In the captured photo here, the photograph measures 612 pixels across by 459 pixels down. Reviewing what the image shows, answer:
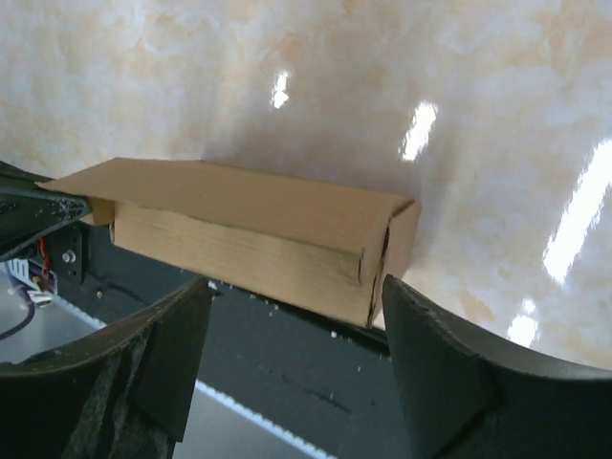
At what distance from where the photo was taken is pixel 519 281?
9.23 inches

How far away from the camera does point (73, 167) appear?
38.5cm

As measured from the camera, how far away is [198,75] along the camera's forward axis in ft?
0.970

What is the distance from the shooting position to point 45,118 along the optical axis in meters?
0.385

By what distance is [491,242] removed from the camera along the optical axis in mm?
236

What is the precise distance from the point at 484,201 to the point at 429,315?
156 millimetres

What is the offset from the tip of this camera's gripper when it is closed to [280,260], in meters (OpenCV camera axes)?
(-0.009, -0.006, 0.044)

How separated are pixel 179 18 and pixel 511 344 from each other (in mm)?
318

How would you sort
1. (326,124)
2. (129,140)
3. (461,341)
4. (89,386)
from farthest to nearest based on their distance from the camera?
1. (129,140)
2. (326,124)
3. (461,341)
4. (89,386)

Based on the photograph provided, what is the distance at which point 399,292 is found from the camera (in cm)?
12.8

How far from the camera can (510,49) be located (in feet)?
0.682

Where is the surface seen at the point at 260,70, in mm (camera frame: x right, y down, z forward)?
(-33, -119, 273)

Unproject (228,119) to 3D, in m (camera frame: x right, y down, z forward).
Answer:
(-0.061, -0.089, 0.294)

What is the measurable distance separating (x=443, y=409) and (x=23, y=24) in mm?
482

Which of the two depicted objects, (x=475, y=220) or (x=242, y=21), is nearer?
(x=475, y=220)

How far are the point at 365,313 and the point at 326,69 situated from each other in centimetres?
16.7

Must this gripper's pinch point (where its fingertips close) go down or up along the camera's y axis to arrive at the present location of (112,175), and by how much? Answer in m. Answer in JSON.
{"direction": "up", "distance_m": 0.052}

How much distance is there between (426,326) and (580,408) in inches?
1.99

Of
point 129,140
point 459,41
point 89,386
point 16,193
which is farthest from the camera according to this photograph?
point 129,140

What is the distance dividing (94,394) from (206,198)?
114mm

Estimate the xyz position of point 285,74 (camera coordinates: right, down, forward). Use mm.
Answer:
(-15, -113, 266)

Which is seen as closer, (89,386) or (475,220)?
(89,386)

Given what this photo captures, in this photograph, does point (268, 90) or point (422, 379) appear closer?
point (422, 379)

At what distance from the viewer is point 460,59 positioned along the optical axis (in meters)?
0.219

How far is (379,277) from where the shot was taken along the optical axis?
179 millimetres

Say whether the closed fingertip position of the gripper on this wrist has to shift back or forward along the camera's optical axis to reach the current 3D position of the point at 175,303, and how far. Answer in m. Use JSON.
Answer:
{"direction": "back", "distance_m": 0.040}

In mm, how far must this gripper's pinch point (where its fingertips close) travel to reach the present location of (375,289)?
48
